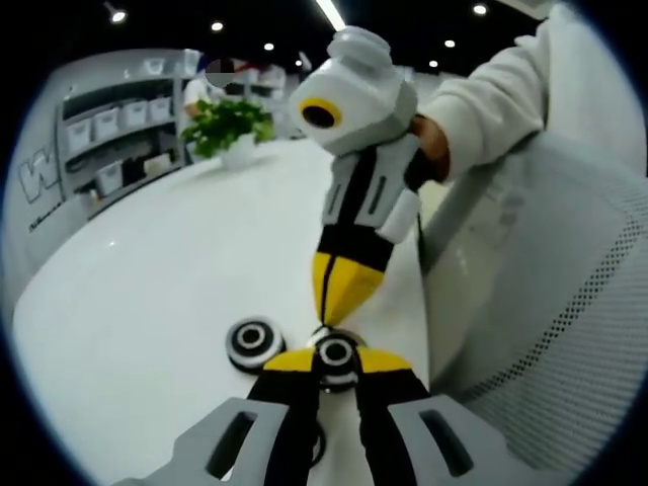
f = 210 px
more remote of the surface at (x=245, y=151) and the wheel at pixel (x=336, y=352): surface at (x=245, y=151)
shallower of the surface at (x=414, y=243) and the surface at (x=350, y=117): surface at (x=350, y=117)
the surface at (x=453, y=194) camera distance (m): 0.239
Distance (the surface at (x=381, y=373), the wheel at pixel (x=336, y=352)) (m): 0.050
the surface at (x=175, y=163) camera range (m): 1.810
